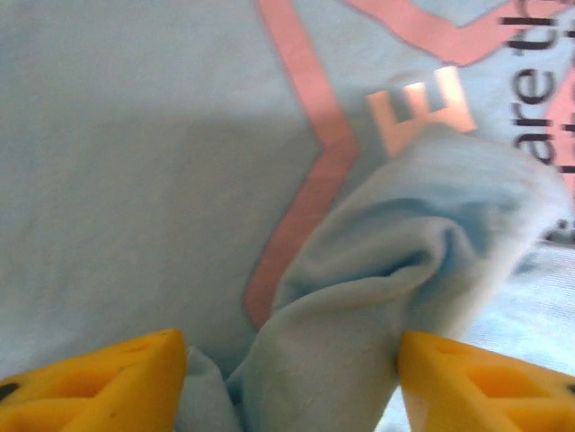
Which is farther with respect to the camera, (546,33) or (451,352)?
(546,33)

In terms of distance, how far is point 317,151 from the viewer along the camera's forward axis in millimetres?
122

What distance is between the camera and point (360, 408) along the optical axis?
0.280ft

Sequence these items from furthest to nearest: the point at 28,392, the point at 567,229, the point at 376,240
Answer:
the point at 567,229 → the point at 376,240 → the point at 28,392

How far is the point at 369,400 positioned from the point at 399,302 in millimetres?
25

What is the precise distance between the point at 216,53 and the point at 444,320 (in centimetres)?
10.9

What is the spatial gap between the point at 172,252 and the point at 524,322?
114mm

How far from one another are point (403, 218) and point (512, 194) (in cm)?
3.1

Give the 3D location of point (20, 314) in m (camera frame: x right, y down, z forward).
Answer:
(-0.089, 0.032, 0.117)

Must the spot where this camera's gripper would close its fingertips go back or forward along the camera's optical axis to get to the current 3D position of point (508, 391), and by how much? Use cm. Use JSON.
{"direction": "back", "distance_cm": 2.2}

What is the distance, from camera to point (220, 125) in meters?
0.121

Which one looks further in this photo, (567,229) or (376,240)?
(567,229)

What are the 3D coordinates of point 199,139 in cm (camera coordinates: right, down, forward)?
(-2.9, -2.7, 12.1)

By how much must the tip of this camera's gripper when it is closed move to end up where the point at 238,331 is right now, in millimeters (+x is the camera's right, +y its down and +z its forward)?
(-17, 4, 26)

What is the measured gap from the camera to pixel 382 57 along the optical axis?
12.3cm

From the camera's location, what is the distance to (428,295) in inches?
3.67

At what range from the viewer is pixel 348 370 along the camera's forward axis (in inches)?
3.39

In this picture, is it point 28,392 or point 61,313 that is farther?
point 61,313

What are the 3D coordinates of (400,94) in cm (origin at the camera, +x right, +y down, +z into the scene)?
(4.0, -4.3, 12.3)

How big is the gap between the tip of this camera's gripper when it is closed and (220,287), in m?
0.037

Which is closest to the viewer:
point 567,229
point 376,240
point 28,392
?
point 28,392

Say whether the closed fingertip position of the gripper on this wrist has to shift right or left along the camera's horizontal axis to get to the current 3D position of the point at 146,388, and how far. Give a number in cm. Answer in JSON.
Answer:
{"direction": "left", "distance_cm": 2.9}

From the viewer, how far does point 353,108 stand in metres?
0.122

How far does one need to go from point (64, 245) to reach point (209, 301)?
52 mm

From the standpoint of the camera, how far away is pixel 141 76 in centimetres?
12.0

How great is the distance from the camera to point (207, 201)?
4.73 inches

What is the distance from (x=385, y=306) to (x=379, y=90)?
7.4 cm
